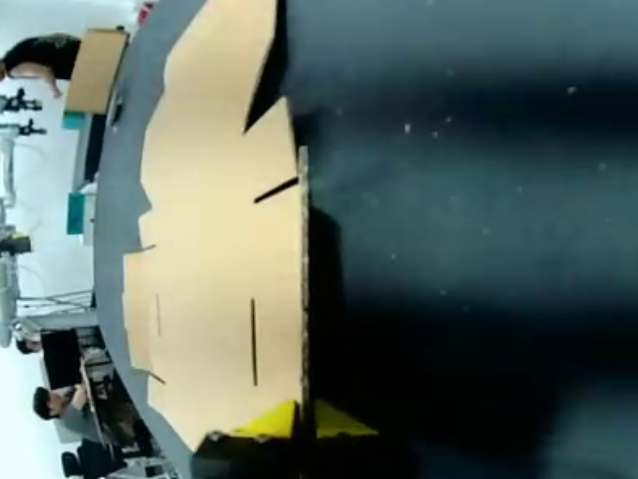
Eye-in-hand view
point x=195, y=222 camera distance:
9.0 in
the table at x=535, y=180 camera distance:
3.4 in
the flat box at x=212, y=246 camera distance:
8.1 in
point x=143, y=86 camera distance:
16.5 in
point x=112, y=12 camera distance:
93.8 in
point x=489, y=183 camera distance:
3.8 in
